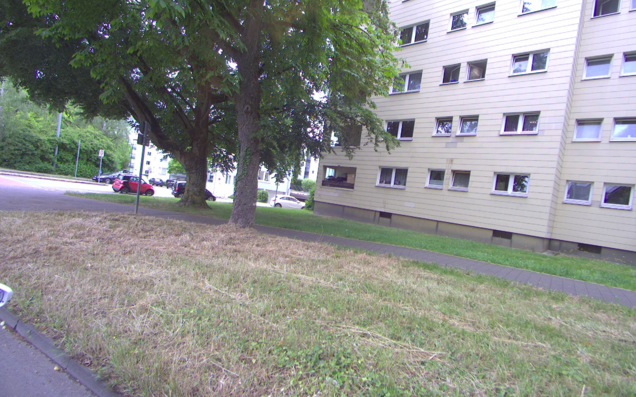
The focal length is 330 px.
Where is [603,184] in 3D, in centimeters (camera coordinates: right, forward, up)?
(1186, 1367, 93)

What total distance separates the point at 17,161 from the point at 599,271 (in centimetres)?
4587

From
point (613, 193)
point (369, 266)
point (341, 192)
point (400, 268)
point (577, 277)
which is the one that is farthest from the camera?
point (341, 192)

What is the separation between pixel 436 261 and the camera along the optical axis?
8.36 m

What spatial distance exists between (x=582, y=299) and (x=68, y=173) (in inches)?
1808

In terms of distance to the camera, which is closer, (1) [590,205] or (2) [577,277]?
(2) [577,277]

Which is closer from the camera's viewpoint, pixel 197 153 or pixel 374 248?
pixel 374 248

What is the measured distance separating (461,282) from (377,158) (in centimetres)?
1429

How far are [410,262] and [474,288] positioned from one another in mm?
1979

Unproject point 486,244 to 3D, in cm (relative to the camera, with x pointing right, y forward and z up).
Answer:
(707, 1387, -153)

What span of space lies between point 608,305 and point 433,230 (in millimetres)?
11387

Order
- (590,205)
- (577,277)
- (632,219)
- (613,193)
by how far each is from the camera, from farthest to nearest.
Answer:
(613,193), (590,205), (632,219), (577,277)

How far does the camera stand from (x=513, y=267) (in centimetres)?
901

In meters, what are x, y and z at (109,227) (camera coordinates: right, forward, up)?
(-4.42, 6.89, -0.41)

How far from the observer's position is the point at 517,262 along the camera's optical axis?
936 centimetres

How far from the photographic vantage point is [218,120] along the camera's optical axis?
1858cm

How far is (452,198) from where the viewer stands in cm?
1632

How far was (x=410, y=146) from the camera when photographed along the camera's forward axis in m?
18.1

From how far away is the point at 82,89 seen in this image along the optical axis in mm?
14590

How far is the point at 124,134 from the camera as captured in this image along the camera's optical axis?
45149 mm

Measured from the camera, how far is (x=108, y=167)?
41.7 metres

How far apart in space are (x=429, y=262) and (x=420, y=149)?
11.2m

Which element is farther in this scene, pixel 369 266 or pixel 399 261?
pixel 399 261
